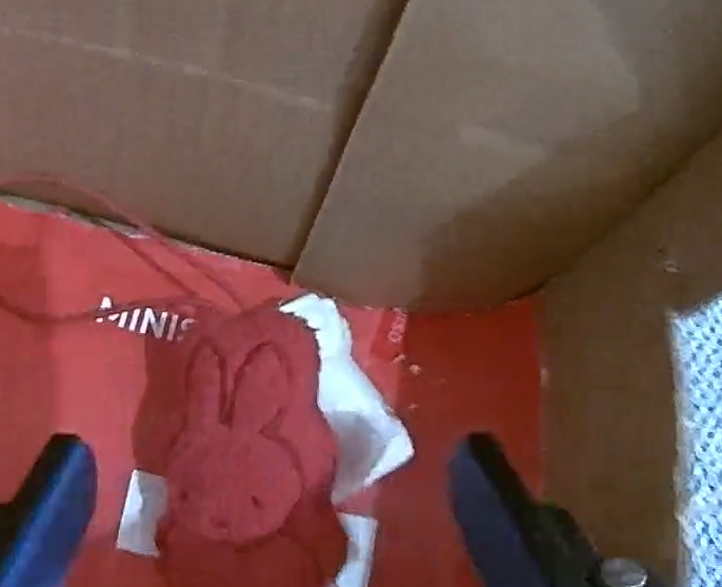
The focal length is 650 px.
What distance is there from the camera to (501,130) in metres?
0.129

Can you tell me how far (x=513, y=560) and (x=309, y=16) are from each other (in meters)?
0.098

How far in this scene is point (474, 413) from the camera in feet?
0.569

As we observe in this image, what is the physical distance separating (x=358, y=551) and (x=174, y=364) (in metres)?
0.069

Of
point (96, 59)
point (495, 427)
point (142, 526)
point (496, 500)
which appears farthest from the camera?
point (495, 427)

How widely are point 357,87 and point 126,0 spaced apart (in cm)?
4.9

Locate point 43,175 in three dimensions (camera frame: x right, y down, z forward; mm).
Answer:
(-86, -32, 159)

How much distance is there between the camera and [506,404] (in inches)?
6.67

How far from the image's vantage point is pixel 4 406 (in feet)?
0.472

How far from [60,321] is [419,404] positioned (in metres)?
0.101

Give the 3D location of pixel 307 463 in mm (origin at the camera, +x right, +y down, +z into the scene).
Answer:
(-11, 36, 133)

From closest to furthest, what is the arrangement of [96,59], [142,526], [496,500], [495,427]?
[496,500]
[96,59]
[142,526]
[495,427]

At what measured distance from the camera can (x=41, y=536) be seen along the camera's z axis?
0.266 feet

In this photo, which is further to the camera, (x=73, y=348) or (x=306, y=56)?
(x=73, y=348)

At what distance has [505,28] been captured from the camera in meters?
0.107

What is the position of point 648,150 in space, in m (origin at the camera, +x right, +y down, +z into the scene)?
(0.063, -0.030, 0.127)

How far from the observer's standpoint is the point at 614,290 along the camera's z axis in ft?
0.473

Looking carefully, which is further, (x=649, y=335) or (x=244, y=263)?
(x=244, y=263)

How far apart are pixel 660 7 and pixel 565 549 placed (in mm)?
89

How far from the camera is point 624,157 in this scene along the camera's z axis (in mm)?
130

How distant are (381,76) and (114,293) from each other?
0.094 metres

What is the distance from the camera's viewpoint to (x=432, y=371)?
18.5 centimetres

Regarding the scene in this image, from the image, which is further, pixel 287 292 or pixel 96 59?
pixel 287 292
